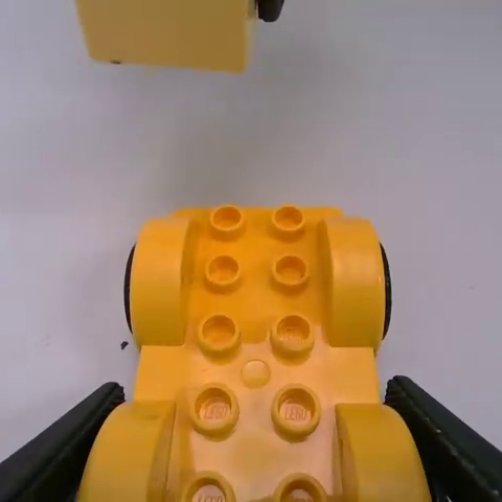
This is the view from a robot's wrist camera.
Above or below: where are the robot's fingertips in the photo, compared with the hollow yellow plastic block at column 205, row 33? below
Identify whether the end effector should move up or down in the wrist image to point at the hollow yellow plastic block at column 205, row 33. up
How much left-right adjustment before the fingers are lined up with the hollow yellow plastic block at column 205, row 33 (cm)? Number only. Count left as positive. 1.0
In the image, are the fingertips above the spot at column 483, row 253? no
